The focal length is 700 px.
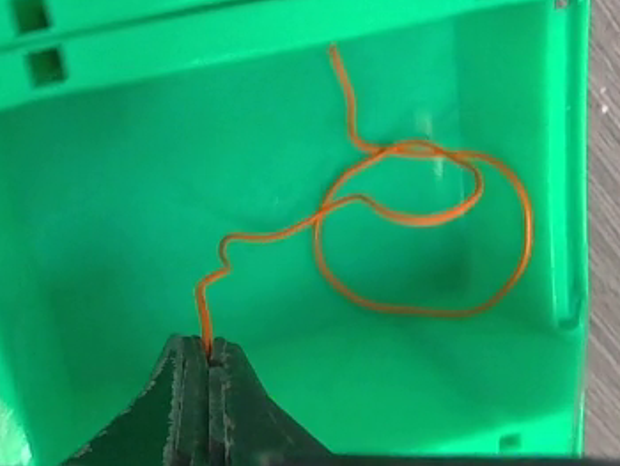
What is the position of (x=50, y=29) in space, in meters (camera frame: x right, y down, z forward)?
(-0.047, -0.037, 0.123)

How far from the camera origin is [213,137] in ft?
0.707

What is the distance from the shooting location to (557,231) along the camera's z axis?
20.8 cm

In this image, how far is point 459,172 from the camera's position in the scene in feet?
0.785

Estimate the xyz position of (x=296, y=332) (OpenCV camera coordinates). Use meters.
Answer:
(-0.005, 0.035, 0.242)

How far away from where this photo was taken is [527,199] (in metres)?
0.212

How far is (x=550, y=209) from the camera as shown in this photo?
206mm

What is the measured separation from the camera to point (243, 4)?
5.23 inches

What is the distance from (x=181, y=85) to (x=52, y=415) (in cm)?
10.2

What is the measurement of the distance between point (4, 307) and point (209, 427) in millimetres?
79

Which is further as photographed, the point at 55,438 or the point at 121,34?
the point at 55,438

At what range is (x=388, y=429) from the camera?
0.183 metres

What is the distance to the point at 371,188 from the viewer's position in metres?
0.234

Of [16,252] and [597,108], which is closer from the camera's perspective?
[16,252]

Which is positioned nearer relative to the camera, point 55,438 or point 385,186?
point 55,438

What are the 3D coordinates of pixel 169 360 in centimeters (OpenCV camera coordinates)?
(-2.6, 2.3, 12.5)

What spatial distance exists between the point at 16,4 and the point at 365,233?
5.63 inches

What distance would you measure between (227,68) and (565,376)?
0.130 metres

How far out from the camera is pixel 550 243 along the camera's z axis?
209 millimetres

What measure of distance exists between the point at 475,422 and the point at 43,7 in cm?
14.0

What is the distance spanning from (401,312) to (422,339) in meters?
0.021

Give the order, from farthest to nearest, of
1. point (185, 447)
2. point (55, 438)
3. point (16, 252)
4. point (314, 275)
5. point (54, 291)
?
point (314, 275), point (54, 291), point (16, 252), point (55, 438), point (185, 447)

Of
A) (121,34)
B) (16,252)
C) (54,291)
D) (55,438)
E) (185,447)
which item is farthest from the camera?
(54,291)
